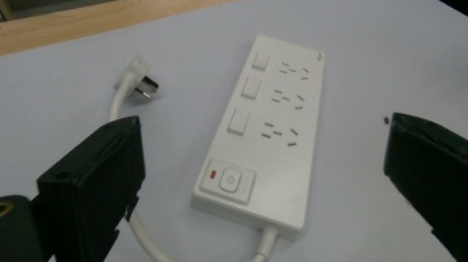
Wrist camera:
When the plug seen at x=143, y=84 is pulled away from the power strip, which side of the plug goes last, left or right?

right

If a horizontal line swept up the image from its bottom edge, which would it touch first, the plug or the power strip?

the power strip

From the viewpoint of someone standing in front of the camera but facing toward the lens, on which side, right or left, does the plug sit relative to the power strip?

right

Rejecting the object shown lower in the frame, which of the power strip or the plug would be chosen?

the plug

